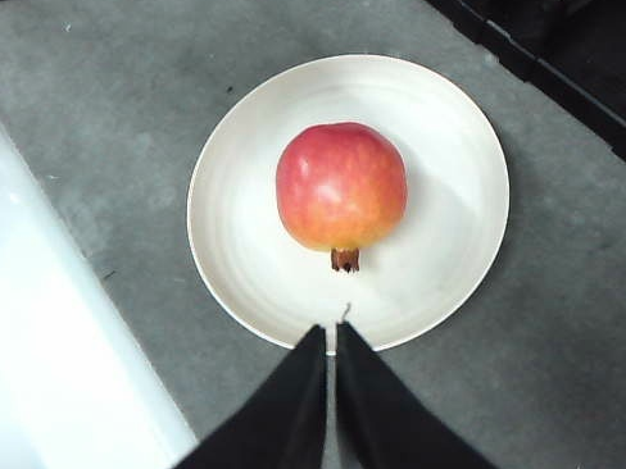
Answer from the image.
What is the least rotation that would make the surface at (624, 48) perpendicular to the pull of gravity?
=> about 2°
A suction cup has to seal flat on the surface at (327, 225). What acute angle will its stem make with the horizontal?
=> about 31°
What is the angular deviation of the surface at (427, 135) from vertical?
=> about 72°
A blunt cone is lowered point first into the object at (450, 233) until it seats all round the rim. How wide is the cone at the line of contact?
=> about 19.1 centimeters
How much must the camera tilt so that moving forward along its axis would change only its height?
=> about 23°
